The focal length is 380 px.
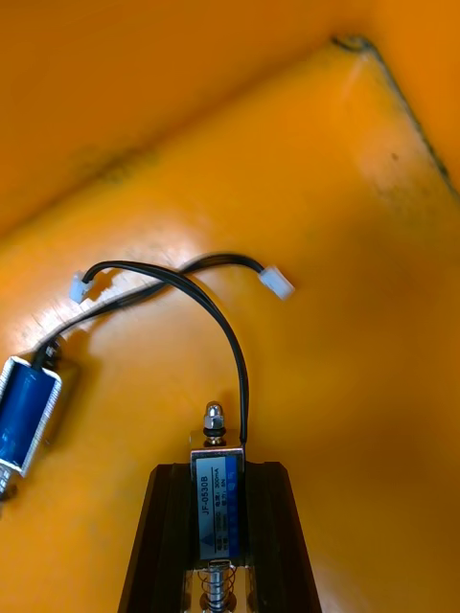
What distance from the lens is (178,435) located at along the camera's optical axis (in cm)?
10.9

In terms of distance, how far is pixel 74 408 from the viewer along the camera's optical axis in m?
0.112

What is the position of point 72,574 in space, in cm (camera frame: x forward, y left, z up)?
(11.3, 4.5, -8.4)

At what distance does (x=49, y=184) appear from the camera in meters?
0.101

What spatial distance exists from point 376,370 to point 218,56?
0.090 m

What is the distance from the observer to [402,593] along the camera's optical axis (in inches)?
4.09

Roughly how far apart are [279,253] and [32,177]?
0.068 m

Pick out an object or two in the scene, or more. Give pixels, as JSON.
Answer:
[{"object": "black cable", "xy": [226, 330]}]

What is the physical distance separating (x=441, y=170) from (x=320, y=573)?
0.386 ft

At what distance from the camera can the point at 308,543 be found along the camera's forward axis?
4.17 inches

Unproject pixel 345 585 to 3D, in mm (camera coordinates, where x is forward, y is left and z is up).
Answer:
(105, -35, -82)

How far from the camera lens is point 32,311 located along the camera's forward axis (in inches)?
4.46

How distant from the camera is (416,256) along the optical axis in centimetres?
10.2

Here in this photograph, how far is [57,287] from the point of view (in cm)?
11.2

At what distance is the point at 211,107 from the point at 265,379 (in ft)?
0.256
